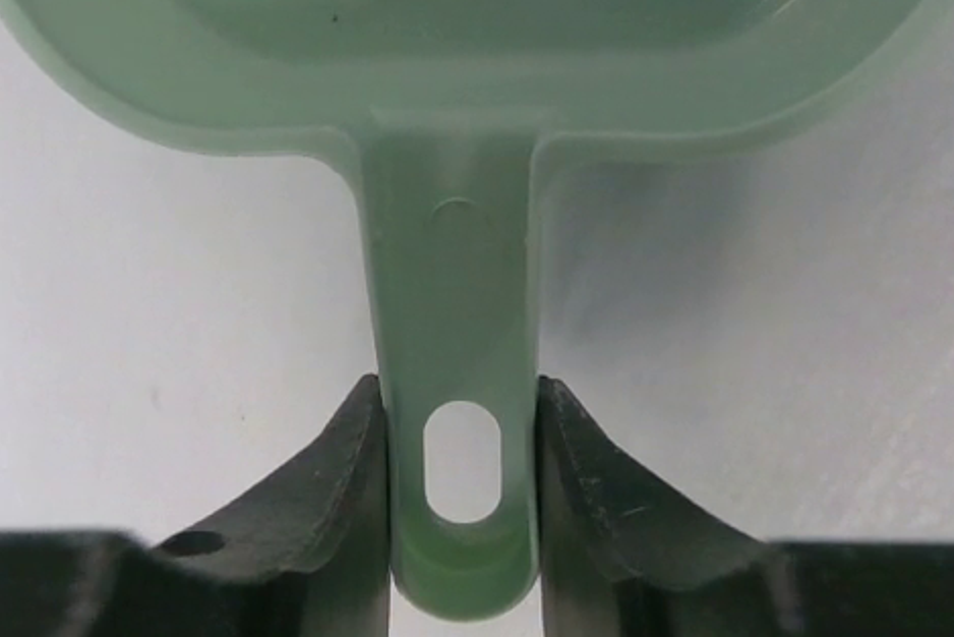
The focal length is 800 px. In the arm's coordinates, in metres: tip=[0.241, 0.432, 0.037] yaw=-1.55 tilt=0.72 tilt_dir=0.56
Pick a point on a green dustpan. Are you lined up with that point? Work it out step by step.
Green dustpan: pixel (456, 9)
Spot straight below the gripper: (507, 367)
Error right in the picture ~ -0.006 m
Error up in the picture ~ 0.070 m
Picture right, in the arm's axes = (cos(yaw), sin(yaw)) = (cos(-1.55), sin(-1.55)) = (0.021, -1.000)
Picture up, in the arm's axes = (-sin(yaw), cos(yaw)) = (1.000, 0.021)
Move = error right * picture right + error up * picture up = -0.006 * (0.021, -1.000) + 0.070 * (1.000, 0.021) = (0.070, 0.007) m
New position = tip + move = (0.241, 0.432) + (0.070, 0.007) = (0.311, 0.439) m
Distance to move = sqrt(0.070**2 + 0.007**2) = 0.070 m
Lined up (within 0.02 m)? 0.070 >= 0.02, so no
